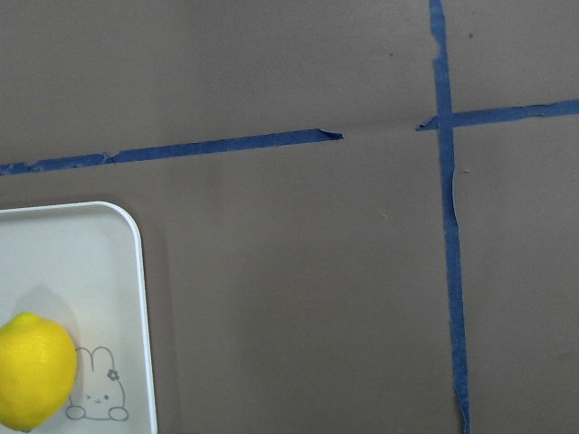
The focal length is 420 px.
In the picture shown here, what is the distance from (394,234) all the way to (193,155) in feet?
0.558

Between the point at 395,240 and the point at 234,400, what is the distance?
182mm

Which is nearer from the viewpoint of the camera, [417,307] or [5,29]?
[417,307]

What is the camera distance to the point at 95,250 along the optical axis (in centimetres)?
35.5

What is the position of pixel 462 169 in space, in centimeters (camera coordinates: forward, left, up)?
(30.0, -12.3, 3.3)

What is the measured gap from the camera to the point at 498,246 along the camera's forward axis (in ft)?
0.976

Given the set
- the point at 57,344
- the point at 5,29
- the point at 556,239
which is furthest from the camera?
the point at 5,29

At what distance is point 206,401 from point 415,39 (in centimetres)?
32.5

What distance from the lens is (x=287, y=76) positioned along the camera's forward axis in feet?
1.052

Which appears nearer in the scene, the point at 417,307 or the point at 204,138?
the point at 417,307

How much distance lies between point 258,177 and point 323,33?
0.392 ft

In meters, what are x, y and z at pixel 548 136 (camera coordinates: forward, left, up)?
(0.289, -0.179, 0.055)

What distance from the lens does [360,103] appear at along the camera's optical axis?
12.25 inches

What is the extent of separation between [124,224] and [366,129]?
0.692ft

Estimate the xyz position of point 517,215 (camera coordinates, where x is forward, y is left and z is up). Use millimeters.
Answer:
(295, -160, 0)

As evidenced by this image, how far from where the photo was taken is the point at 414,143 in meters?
0.305

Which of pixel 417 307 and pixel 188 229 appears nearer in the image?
pixel 417 307

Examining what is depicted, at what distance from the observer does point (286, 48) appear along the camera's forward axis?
0.320 meters

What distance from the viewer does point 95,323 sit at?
357 mm

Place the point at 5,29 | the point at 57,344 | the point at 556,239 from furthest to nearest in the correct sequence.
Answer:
1. the point at 5,29
2. the point at 57,344
3. the point at 556,239

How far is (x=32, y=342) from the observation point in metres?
0.312

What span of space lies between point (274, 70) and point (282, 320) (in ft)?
0.640

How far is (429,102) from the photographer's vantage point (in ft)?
0.992
